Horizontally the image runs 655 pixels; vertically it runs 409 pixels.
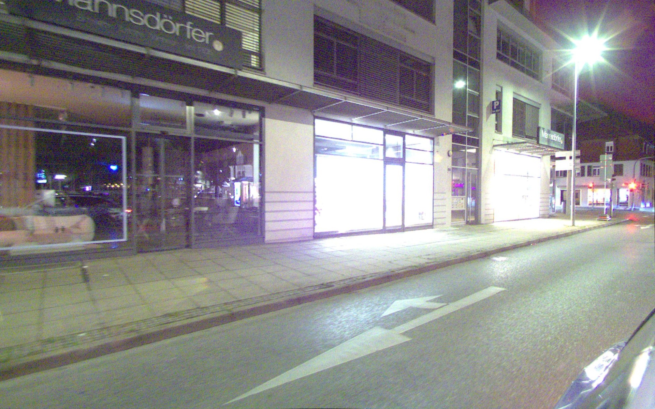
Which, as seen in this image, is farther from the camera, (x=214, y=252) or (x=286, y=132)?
(x=286, y=132)

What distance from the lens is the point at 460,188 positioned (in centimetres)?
1706

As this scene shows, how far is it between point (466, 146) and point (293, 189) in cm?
968

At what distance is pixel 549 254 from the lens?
8.57m

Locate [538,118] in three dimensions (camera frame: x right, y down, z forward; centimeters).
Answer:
(1278, -470, 2007)

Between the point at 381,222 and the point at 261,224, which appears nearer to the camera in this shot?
the point at 261,224

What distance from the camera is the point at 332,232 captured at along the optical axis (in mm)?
10326

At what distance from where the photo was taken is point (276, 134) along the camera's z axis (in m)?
9.06

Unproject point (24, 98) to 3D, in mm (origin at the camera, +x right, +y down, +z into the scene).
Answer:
(-7212, -2370, 8175)

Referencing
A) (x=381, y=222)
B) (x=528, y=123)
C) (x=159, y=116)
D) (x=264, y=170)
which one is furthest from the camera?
(x=528, y=123)

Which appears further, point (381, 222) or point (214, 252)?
point (381, 222)

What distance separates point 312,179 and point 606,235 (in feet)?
38.1

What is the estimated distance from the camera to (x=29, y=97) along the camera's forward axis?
26.4 feet

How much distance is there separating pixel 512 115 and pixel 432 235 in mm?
10613

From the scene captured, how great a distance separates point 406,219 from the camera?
13.0 metres

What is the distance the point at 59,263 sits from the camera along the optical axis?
609cm

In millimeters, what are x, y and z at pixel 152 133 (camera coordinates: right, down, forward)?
(-3709, -1406, 7366)

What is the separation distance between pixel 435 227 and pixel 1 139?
13.7 m

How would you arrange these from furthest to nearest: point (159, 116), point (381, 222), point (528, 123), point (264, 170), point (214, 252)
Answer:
point (528, 123)
point (381, 222)
point (159, 116)
point (264, 170)
point (214, 252)

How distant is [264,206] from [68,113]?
6.41m

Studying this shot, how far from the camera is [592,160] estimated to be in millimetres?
43869

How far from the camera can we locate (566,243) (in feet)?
35.1

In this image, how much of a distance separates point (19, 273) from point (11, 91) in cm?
457
